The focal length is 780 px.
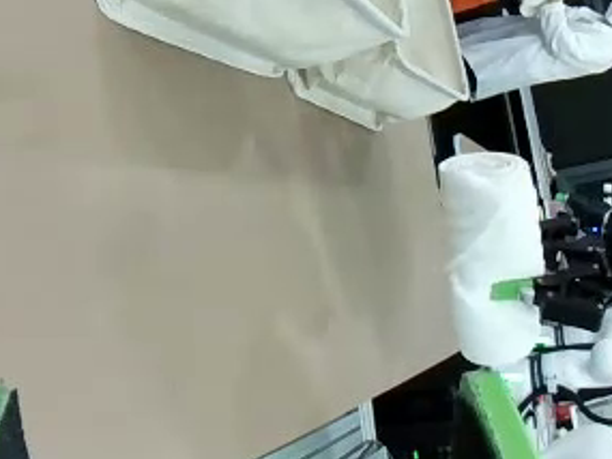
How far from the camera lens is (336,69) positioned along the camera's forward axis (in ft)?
2.448

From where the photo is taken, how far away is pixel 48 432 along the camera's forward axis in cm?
37.3

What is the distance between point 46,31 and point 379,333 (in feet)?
1.823

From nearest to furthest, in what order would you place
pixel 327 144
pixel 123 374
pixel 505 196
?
pixel 123 374
pixel 505 196
pixel 327 144

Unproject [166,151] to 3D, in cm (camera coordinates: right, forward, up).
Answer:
(-9.5, 52.1, 5.3)

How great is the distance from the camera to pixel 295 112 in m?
0.745

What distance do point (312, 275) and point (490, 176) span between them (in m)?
0.187

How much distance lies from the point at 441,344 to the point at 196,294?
2.198 ft

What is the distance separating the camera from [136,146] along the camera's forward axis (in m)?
0.489

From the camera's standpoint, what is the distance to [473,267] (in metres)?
0.698

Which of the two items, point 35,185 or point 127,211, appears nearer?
point 35,185

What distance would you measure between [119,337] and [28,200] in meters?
0.100

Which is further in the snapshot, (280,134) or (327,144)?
(327,144)

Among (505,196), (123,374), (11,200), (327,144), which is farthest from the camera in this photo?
(327,144)

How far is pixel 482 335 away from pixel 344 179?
0.231 m

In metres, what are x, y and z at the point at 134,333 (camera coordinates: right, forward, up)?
(-0.102, 0.455, -0.063)

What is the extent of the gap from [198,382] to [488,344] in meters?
0.327

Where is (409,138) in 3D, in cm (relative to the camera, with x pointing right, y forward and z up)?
(15.4, 114.1, 13.3)

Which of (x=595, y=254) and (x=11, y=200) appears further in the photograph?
(x=595, y=254)

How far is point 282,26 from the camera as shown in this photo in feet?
1.842

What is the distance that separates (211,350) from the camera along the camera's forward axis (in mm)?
534

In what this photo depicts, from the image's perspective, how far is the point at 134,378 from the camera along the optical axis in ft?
1.469

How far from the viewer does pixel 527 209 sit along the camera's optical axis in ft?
2.210
